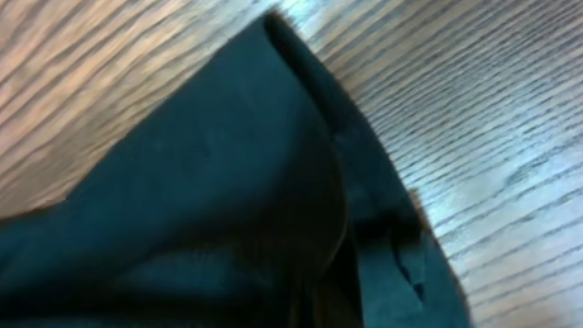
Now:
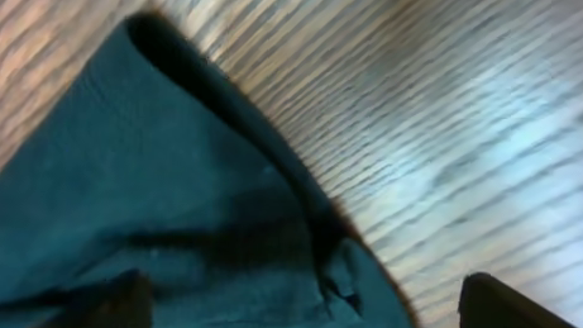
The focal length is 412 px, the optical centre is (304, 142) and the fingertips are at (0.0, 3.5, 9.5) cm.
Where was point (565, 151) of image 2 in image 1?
out of view
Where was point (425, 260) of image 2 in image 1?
[487, 256]
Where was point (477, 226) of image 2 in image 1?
[540, 224]
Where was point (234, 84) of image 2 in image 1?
[339, 82]
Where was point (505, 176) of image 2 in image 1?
[572, 179]
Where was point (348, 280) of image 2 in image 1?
[423, 269]
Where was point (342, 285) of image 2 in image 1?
[415, 273]
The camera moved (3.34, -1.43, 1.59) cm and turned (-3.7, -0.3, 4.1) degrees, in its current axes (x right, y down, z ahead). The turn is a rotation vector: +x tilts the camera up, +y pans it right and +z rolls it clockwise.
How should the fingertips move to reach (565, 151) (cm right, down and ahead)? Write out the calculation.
Match in image 1: out of view, so can't triangulate
Depth ≈ 12.2 cm
Right of the camera = (x - centre x) * depth / focal length = (565 - 304) * 12.2 / 412 = 7.7 cm
Down from the camera = (y - centre y) * depth / focal length = (151 - 142) * 12.2 / 412 = 0.3 cm
Offset = (right, down, depth) - fingertips = (7.7, 0.3, 12.2) - (0.0, 3.5, 9.5) = (7.7, -3.2, 2.7) cm
Between the fingers? no
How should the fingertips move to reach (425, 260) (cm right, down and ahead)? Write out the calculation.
Match in image 1: (487, 256)
Lens distortion: small
Corrected for the turn = (487, 256) rotated by (3.7, 0.3, -4.1) degrees = (494, 215)
Disparity in x = 494 - 425 = 69 px
Pixels from centre = 494 - 304 = 190 px
Depth = (focal length * move right - pixels from centre * move ahead) / disparity = (412 * 3.34 - 190 * 1.59) / 69 = (1376.08 - 302.1) / 69 = 1073.98 / 69 = 15.6 cm
Right of the camera = (x - centre x) * depth / focal length = (425 - 304) * 15.6 / 412 = 4.6 cm
Down from the camera = (y - centre y) * depth / focal length = (260 - 142) * 15.6 / 412 = 4.5 cm
Offset = (right, down, depth) - fingertips = (4.6, 4.5, 15.6) - (0.0, 3.5, 9.5) = (4.6, 1.0, 6.1) cm
Between the fingers? no
